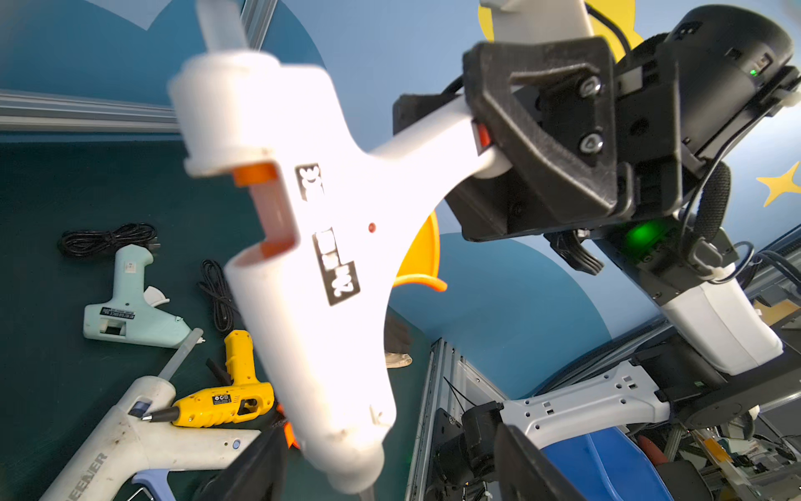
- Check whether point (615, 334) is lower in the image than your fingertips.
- no
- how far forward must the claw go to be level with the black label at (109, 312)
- 7.3 in
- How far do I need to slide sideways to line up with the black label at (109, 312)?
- left 12.0 in
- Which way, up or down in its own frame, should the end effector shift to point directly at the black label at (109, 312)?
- down
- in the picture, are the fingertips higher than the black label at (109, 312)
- no
